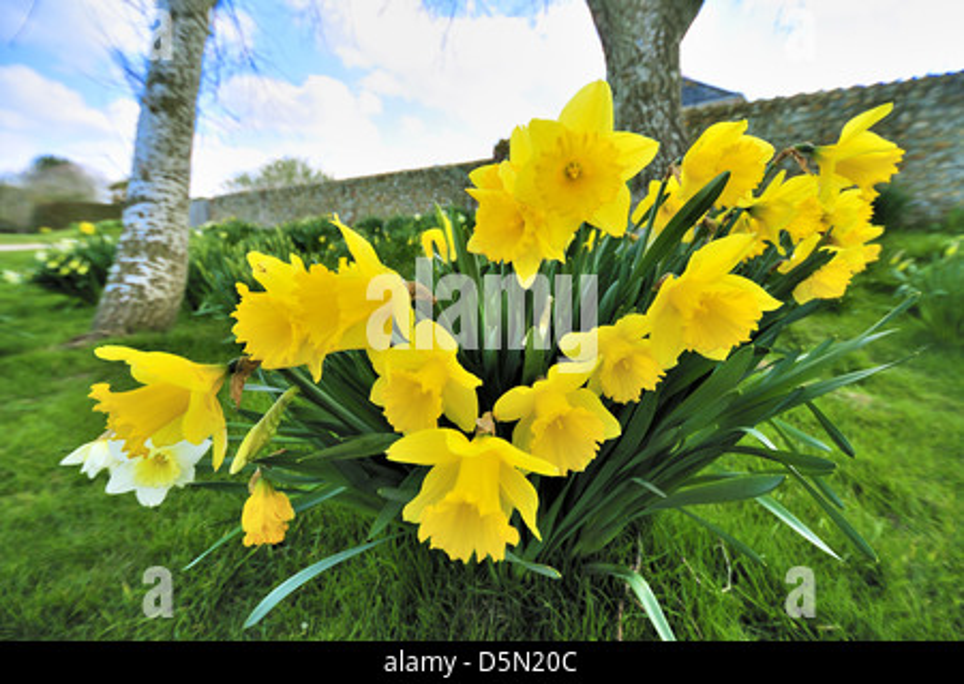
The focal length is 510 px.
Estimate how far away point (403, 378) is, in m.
0.285
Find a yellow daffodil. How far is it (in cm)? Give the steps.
Position in the image: (320, 307)
Endpoints: (234, 329), (403, 286)
Size in the image = √((403 − 234)² + (329 − 286)²) = 174 px
Actual size ≈ 9.4 cm
Distance = focal length × actual size / size in the image = 510 × 9.4 / 174 = 27.6 cm
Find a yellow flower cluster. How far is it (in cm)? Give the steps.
Position in the image: (528, 236)
Endpoints: (71, 462), (900, 153)
Size in the image = √((900 − 71)² + (462 − 153)²) = 885 px
Actual size ≈ 50.6 cm
Distance = focal length × actual size / size in the image = 510 × 50.6 / 885 = 29.2 cm
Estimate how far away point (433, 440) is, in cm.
28.4
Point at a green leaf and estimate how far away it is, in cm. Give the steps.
Position in the image: (303, 580)
Endpoints: (245, 620), (386, 537)
Size in the image = √((386 − 245)² + (620 − 537)²) = 164 px
Actual size ≈ 12.4 cm
Distance = focal length × actual size / size in the image = 510 × 12.4 / 164 = 38.6 cm
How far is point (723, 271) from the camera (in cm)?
30.1
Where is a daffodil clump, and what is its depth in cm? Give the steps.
Position in the image: (534, 352)
Endpoints: (65, 462), (875, 249)
Size in the image = √((875 − 65)² + (462 − 249)²) = 838 px
Actual size ≈ 55.5 cm
Distance = focal length × actual size / size in the image = 510 × 55.5 / 838 = 33.8 cm
